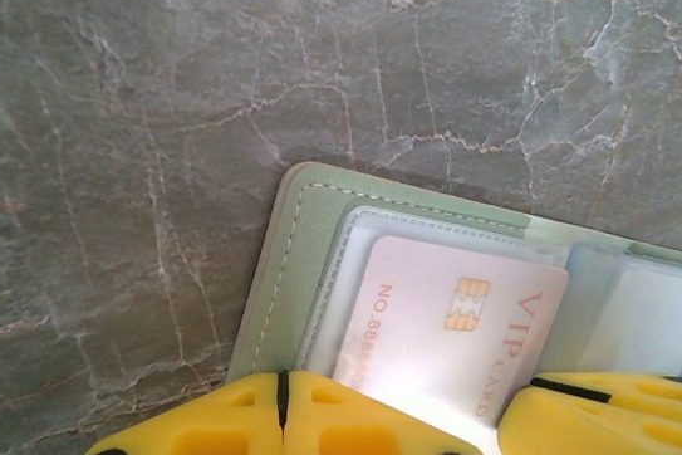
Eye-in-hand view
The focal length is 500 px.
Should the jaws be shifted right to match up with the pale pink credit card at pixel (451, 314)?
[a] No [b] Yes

[b]

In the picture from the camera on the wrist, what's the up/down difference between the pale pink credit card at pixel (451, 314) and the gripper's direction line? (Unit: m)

Up 0.009 metres

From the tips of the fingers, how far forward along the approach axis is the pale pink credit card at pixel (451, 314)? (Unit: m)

0.014 metres

